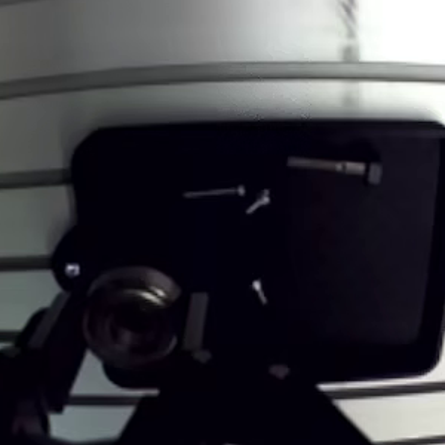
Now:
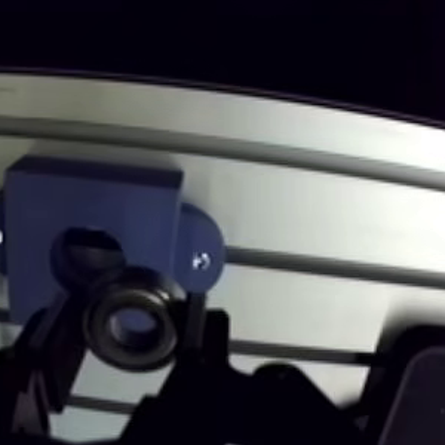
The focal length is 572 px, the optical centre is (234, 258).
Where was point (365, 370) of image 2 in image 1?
[64, 189]
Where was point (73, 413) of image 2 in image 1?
out of view
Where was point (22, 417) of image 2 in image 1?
on the gripper
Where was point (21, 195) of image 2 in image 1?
out of view
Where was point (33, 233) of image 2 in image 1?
out of view
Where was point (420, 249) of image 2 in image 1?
[70, 53]
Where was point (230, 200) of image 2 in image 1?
out of view
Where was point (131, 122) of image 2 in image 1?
out of view
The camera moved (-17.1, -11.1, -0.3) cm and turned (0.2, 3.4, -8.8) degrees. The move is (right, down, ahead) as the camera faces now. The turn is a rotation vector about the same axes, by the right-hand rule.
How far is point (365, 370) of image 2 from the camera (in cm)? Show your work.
Same point in image 1: (64, 189)
Lens distortion: too large to triangulate
Estimated depth ≈ 29.3 cm
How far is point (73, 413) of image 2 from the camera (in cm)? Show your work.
Same point in image 1: out of view, so can't triangulate
Estimated depth ≈ 30.6 cm
